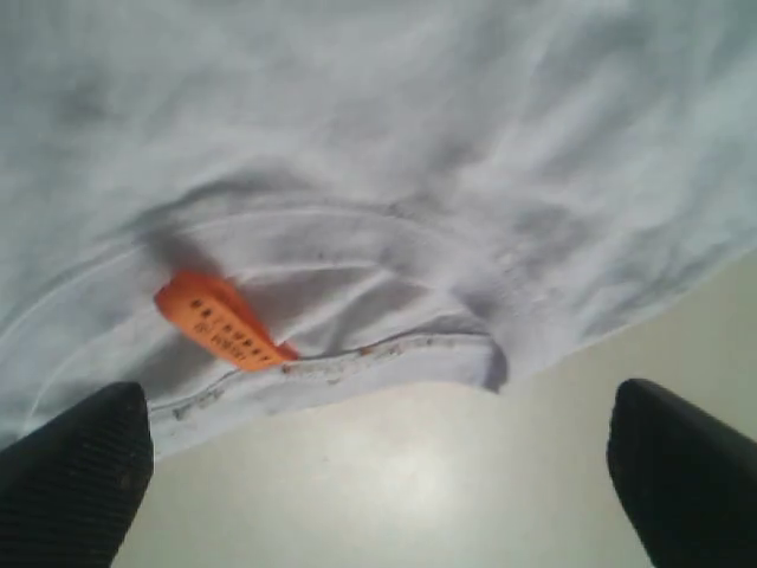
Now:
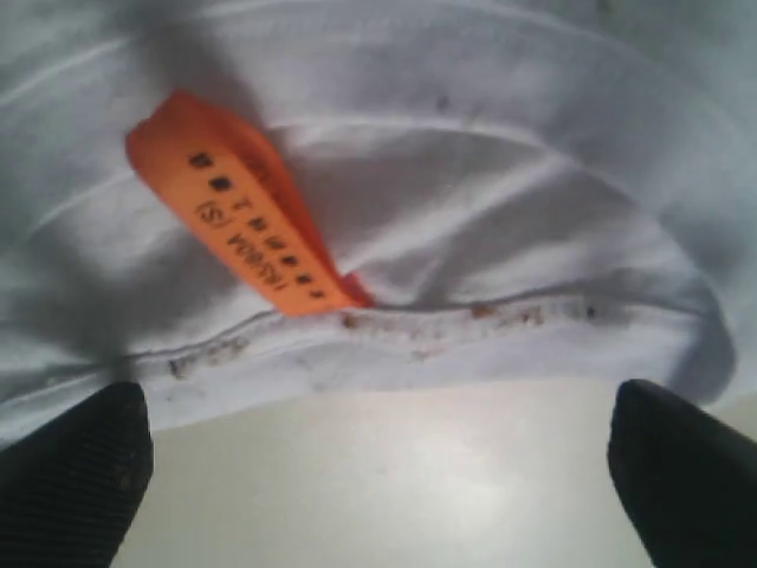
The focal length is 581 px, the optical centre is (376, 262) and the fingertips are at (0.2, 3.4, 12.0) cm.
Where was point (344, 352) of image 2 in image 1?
[284, 388]
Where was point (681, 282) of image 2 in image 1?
[473, 320]
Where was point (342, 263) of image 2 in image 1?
[277, 339]
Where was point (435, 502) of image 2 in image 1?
[365, 475]
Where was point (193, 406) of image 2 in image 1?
[189, 437]
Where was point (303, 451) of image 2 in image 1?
[268, 455]
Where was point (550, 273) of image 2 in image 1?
[400, 325]
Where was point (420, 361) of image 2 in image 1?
[333, 385]
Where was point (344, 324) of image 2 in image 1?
[282, 372]
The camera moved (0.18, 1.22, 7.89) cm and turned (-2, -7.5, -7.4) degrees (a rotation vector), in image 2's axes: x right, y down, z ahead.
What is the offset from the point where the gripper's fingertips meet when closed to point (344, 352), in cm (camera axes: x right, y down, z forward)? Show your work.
In image 1: (284, 388)
Lens distortion: small
Without the rotation = (284, 388) rotated by (2, 7.5, 7.4) degrees = (347, 358)
Parallax in y = 358 - 352 = 6 px, too small to triangulate
Depth by eye: about 12.5 cm
Right of the camera = (x - centre x) * depth / focal length = (344 - 376) * 12.5 / 581 = -0.7 cm
Down from the camera = (y - centre y) * depth / focal length = (352 - 262) * 12.5 / 581 = 1.9 cm
Offset = (right, down, depth) - fingertips = (-0.7, 1.9, 12.5) - (0.2, 3.4, 12.0) = (-0.9, -1.5, 0.5) cm
Would closing now pinch that exact spot? maybe
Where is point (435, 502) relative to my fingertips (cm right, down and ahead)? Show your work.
In image 1: (365, 475)
Lens distortion: small
Without the rotation = (365, 475) rotated by (2, 7.5, 7.4) degrees = (415, 455)
Parallax in y = 455 - 502 = -47 px
Pixels from centre = 455 - 262 = 193 px
Depth = (focal length * move down - pixels from centre * move ahead) / parallax = (581 * 1.22 - 193 * 7.89) / (-47) = (708.82 - 1522.77) / (-47) = -813.95 / (-47) = 17.3 cm
Right of the camera = (x - centre x) * depth / focal length = (435 - 376) * 17.3 / 581 = 1.8 cm
Down from the camera = (y - centre y) * depth / focal length = (502 - 262) * 17.3 / 581 = 7.1 cm
Offset = (right, down, depth) - fingertips = (1.8, 7.1, 17.3) - (0.2, 3.4, 12.0) = (1.6, 3.7, 5.3) cm
Would closing now pinch that exact spot? no
